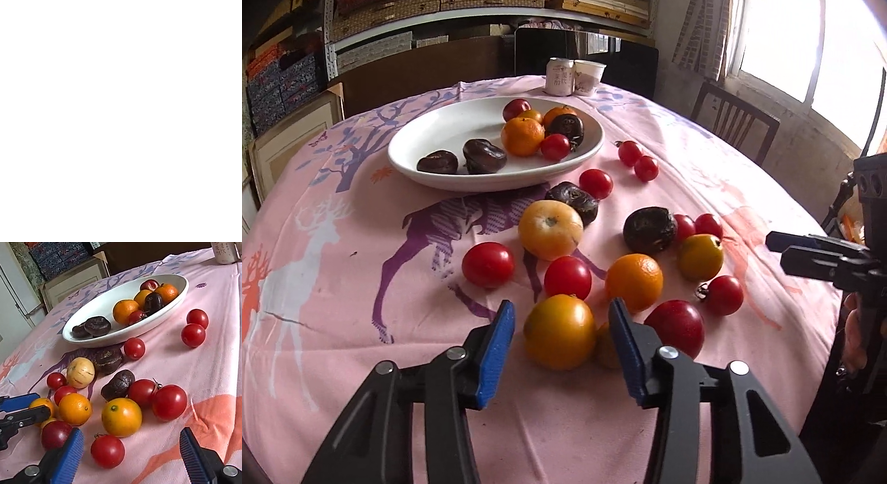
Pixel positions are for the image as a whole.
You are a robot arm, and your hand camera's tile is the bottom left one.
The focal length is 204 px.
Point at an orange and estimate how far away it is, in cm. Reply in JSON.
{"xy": [121, 416], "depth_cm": 17.0}
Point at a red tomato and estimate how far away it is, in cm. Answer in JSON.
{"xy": [107, 451], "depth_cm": 15.6}
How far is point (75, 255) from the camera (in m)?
1.345
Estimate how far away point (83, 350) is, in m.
0.364
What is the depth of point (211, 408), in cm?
16.9
